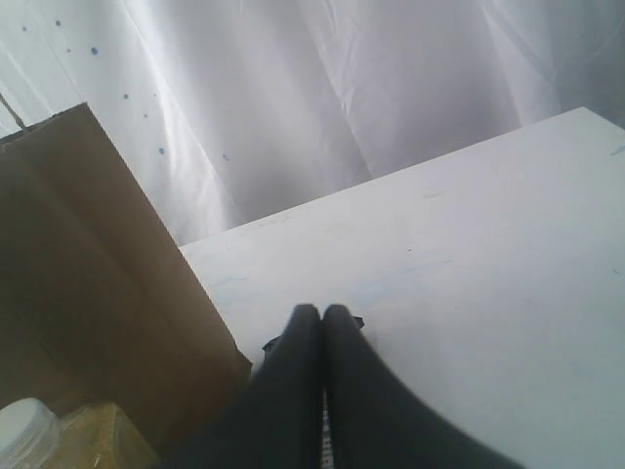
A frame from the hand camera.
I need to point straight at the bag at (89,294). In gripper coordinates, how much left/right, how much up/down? 13.6 cm left and 8.1 cm down.
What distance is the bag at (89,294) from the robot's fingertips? 22.9 cm.
